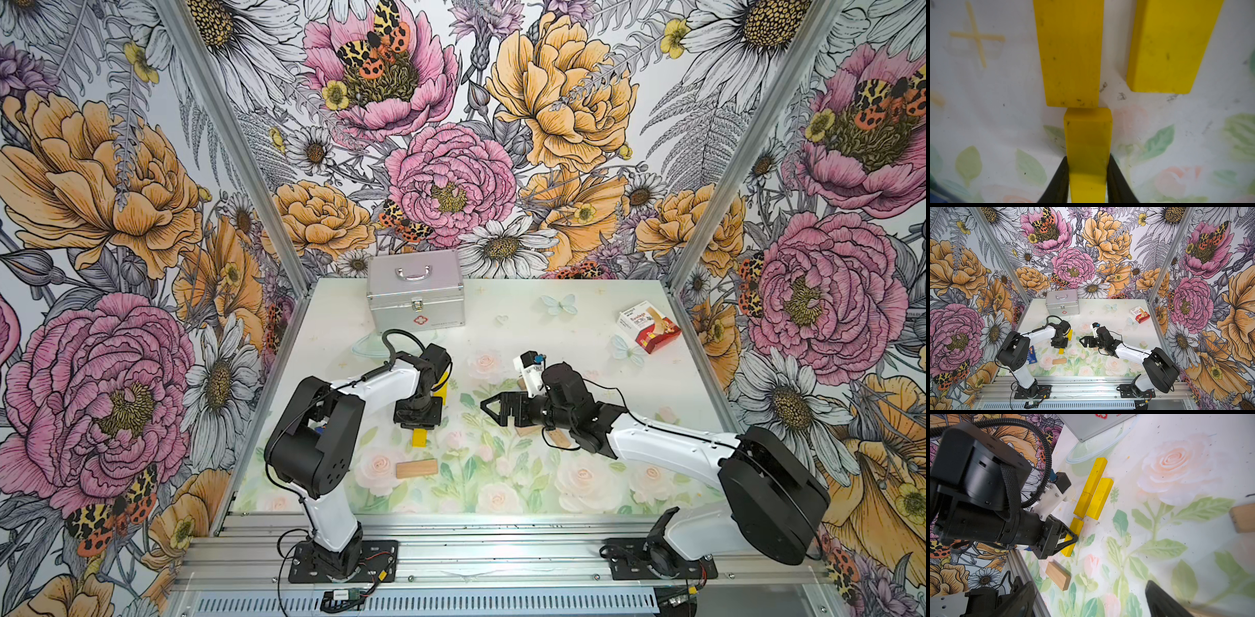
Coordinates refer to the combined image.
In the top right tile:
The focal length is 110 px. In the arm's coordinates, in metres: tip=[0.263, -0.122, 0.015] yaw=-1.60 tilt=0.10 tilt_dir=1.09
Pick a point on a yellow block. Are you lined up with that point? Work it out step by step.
Yellow block: at (1088, 140)
Spot straight below the gripper: (1088, 162)
Gap right in the picture ≈ 0.001 m
Gap up in the picture ≈ 0.032 m
Picture right, in the arm's axes = (cos(yaw), sin(yaw)) = (cos(-1.60), sin(-1.60)) = (-0.029, -1.000)
Picture up, in the arm's axes = (-sin(yaw), cos(yaw)) = (1.000, -0.029)
Move = gap right × picture right + gap up × picture up = 0.001 × (-0.029, -1.000) + 0.032 × (1.000, -0.029) = (0.032, -0.002) m
Target = tip + move = (0.263, -0.122) + (0.032, -0.002) = (0.295, -0.124) m
Distance to move = √(0.032² + (-0.002)²) = 0.032 m
Lined up (within 0.02 m)? 0.032 ≥ 0.02, so no
